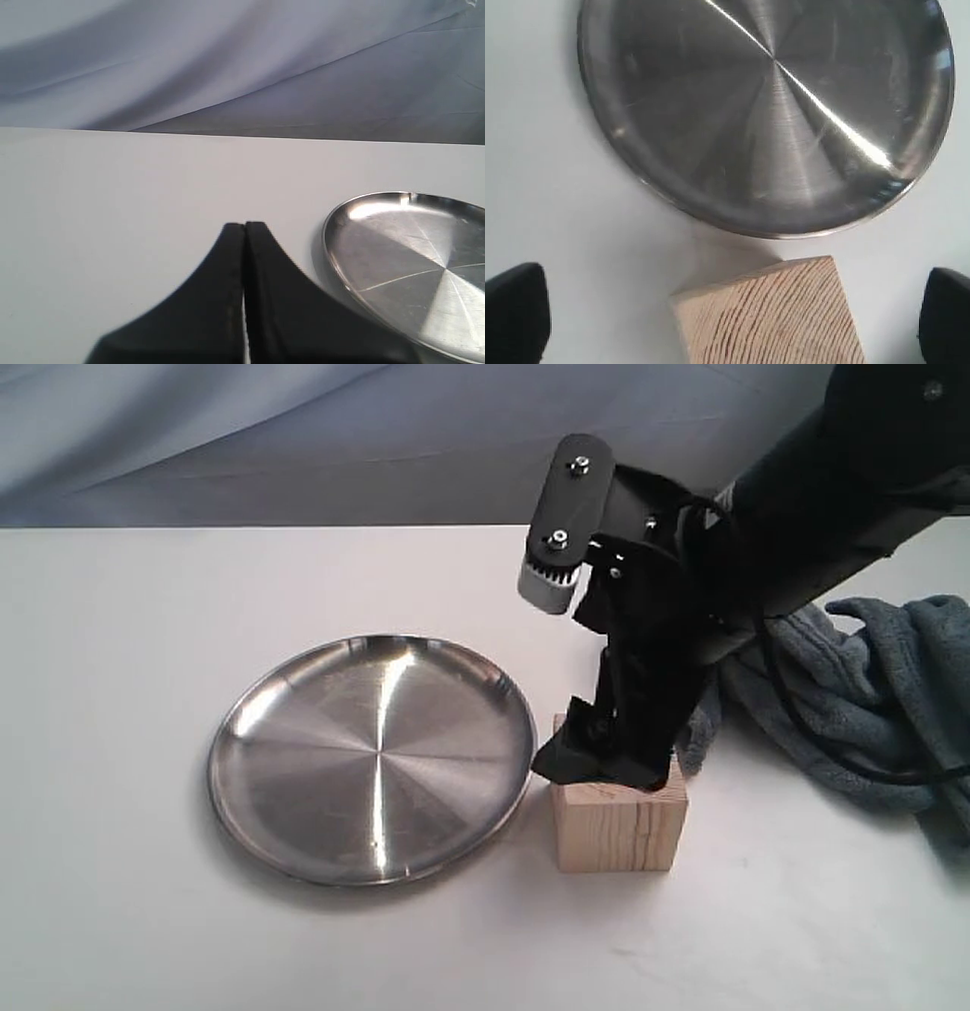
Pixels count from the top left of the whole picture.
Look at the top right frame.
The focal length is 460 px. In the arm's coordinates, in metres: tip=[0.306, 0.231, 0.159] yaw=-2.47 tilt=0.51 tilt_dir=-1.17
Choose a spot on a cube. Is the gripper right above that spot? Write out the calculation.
Cube: pixel (772, 346)
Going straight down, the gripper lands at: (698, 293)
Offset right in the picture ≈ 0.035 m
Offset up in the picture ≈ -0.023 m
Picture right, in the arm's axes = (cos(yaw), sin(yaw)) = (cos(-2.47), sin(-2.47)) = (-0.783, -0.622)
Picture up, in the arm's axes = (-sin(yaw), cos(yaw)) = (0.622, -0.783)
Move = offset right × picture right + offset up × picture up = 0.035 × (-0.783, -0.622) + (-0.023) × (0.622, -0.783) = (-0.042, -0.004) m
New position = tip + move = (0.306, 0.231) + (-0.042, -0.004) = (0.264, 0.227) m
Length of the move = √((-0.042)² + (-0.004)²) = 0.042 m
Lined up (within 0.02 m)? 0.042 ≥ 0.02, so no
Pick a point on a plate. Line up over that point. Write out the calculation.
Plate: pixel (768, 101)
Going straight down, the gripper lands at: (698, 293)
Offset right in the picture ≈ 0.055 m
Offset up in the picture ≈ 0.125 m
Picture right, in the arm's axes = (cos(yaw), sin(yaw)) = (cos(-2.47), sin(-2.47)) = (-0.783, -0.622)
Picture up, in the arm's axes = (-sin(yaw), cos(yaw)) = (0.622, -0.783)
Move = offset right × picture right + offset up × picture up = 0.055 × (-0.783, -0.622) + 0.125 × (0.622, -0.783) = (0.035, -0.132) m
New position = tip + move = (0.306, 0.231) + (0.035, -0.132) = (0.341, 0.099) m
Length of the move = √(0.035² + (-0.132)²) = 0.137 m
Lined up before moving (within 0.02 m)? 0.137 ≥ 0.02, so no
